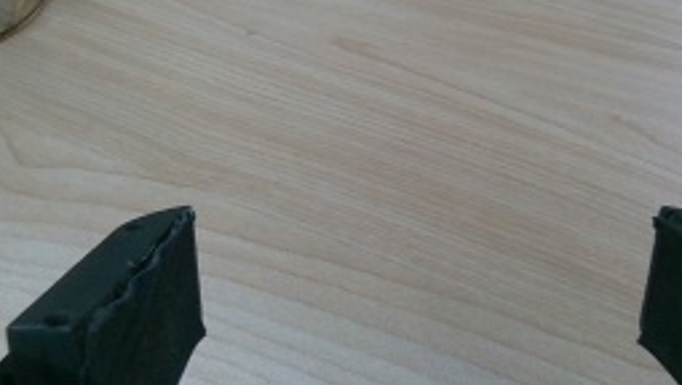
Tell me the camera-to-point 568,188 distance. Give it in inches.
Approx. 8 in.
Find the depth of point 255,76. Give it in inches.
Approx. 9 in.
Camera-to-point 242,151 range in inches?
Approx. 8 in.
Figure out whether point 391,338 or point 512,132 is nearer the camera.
Point 391,338.
